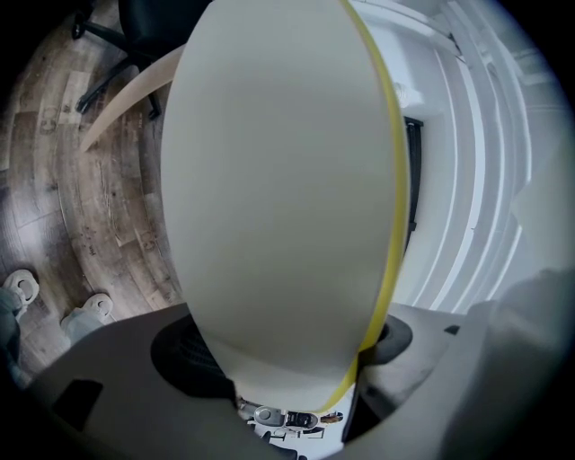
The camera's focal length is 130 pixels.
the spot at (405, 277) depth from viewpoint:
40.6 inches
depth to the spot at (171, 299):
24.1 inches
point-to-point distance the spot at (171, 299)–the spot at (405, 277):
74.6 inches
